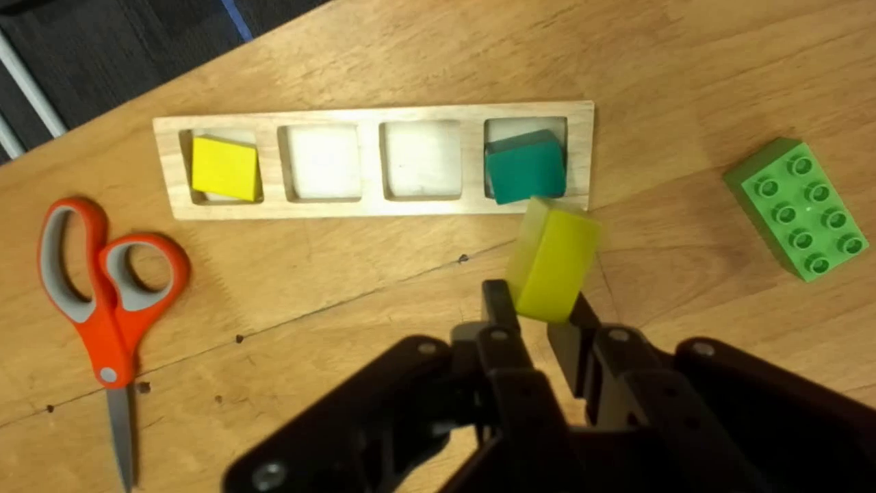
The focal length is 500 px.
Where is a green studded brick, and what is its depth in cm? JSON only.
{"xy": [800, 209], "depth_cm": 23.2}
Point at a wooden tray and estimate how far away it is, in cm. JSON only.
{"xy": [370, 164], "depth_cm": 24.9}
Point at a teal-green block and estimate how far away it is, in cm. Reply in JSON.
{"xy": [525, 168], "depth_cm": 21.9}
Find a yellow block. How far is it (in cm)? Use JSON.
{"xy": [558, 264], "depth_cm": 14.9}
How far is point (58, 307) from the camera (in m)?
0.28
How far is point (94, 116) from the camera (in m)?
1.02
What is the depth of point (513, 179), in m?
0.22
